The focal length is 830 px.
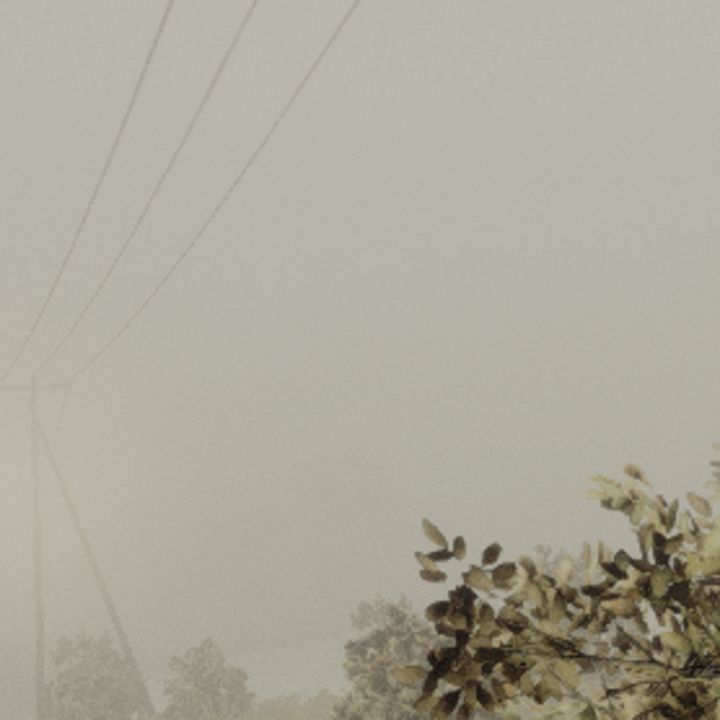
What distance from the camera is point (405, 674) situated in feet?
12.8

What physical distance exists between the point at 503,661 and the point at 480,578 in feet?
1.17

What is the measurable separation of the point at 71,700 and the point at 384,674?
573 inches

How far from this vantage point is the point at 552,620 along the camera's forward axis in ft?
13.0

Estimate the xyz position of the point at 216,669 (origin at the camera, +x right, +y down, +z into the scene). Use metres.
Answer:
(-4.16, 8.23, 23.04)

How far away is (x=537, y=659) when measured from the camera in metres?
3.97

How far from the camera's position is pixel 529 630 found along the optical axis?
4.20 meters

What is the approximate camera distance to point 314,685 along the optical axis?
34113 millimetres

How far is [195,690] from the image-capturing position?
22.0 m

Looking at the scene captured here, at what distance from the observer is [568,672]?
3.90 metres

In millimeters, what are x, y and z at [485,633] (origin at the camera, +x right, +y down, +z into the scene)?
(489, 1180, 3953)
